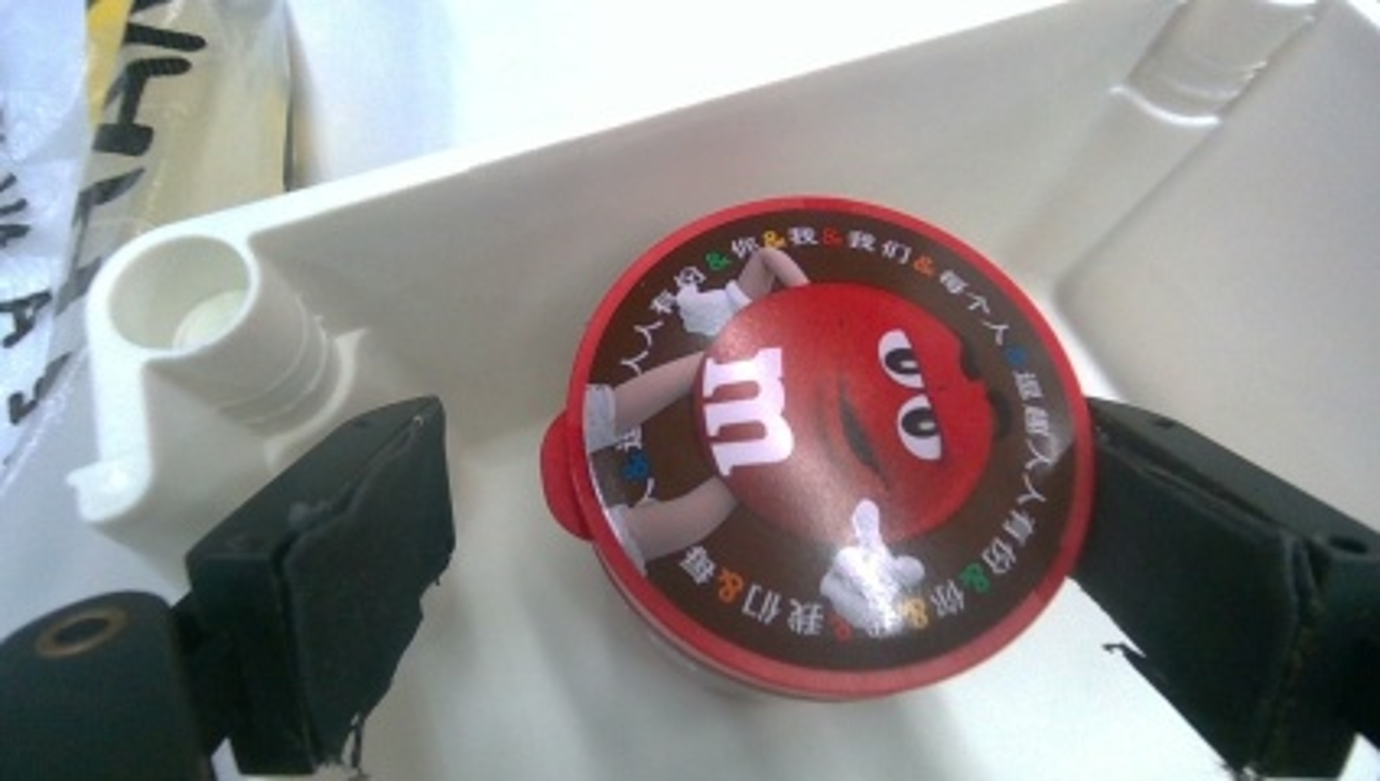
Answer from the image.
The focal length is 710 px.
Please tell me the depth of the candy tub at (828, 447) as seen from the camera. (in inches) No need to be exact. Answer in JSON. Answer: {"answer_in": 3}
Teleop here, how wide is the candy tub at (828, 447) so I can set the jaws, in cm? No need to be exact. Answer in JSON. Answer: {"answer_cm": 6}
